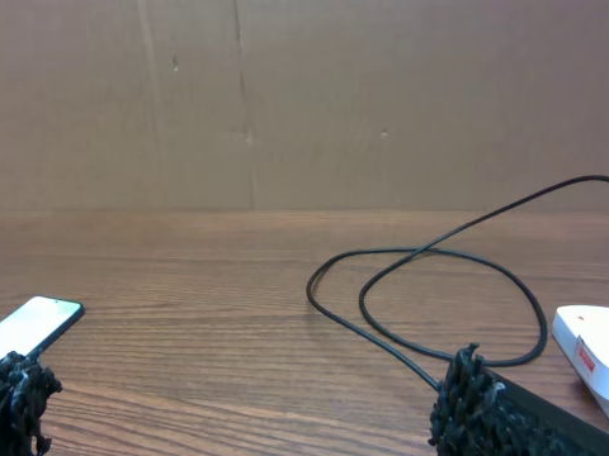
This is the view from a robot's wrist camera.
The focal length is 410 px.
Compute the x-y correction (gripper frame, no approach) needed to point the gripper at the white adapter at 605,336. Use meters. Right: 0.252 m, down: 0.118 m
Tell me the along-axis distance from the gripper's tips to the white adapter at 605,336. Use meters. 0.158 m
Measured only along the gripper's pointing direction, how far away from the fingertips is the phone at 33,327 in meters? 0.263 m
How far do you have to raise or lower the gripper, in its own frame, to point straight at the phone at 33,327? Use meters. Down: 0.196 m
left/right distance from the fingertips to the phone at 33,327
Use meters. Left: 0.218 m
